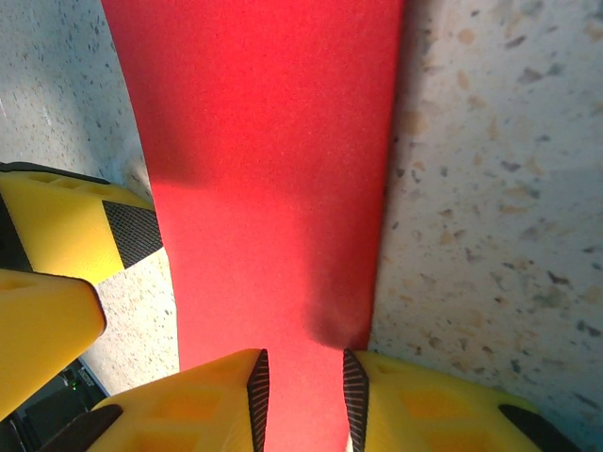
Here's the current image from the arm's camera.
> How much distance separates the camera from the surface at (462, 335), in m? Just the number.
0.068
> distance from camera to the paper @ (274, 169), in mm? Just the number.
87
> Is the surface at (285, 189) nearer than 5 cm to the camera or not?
no
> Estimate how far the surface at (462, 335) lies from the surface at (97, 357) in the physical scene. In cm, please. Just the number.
39.5
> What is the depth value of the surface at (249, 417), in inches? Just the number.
2.7
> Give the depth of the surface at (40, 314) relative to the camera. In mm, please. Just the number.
79
